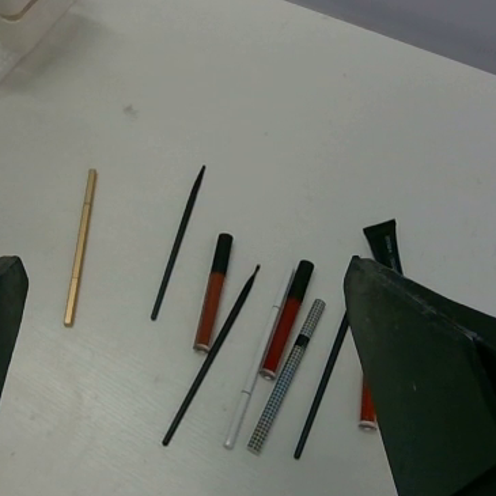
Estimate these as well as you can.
When shrinking the frame from the left edge only, which survives the crop longest, the white pencil at (238, 416) or the gold pencil at (91, 178)?
(1) the white pencil
(2) the gold pencil
1
From the camera's view, does putting your hand on the left side of the white pencil at (238, 416) and pushing move the white pencil at (238, 416) toward the gold pencil at (91, 178)?
(1) no
(2) yes
1
Trimming the picture strip by strip from its bottom, does the gold pencil at (91, 178) survive longer than the white pencil at (238, 416)?
(1) no
(2) yes
2
